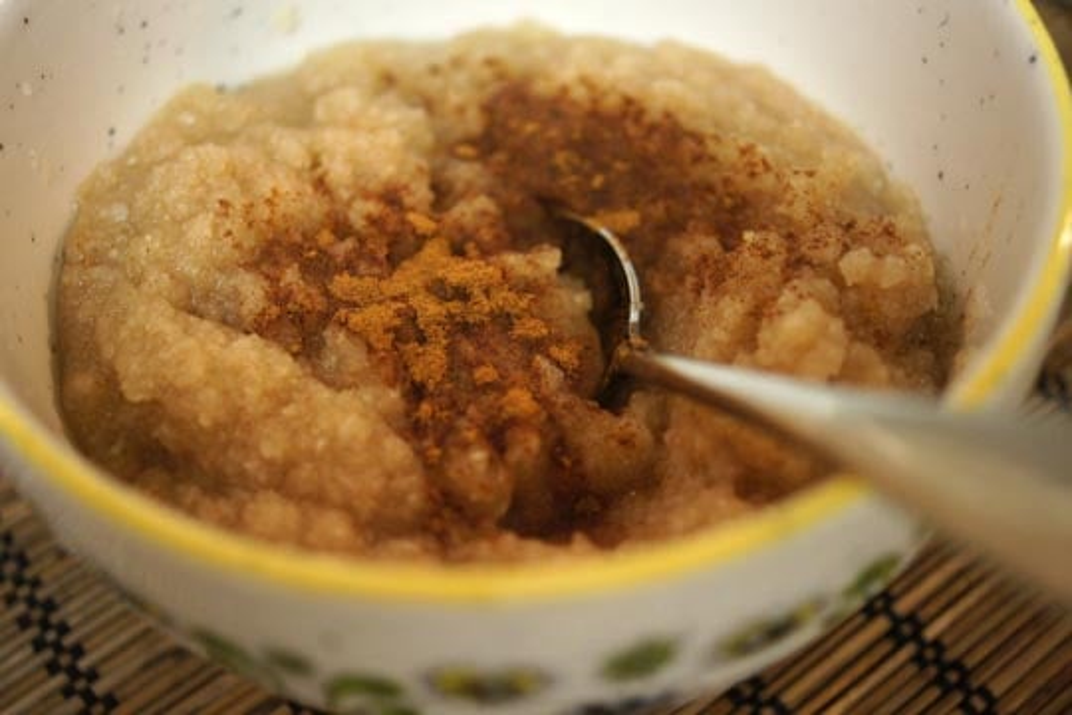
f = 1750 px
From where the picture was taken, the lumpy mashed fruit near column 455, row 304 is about 8.9 in away.
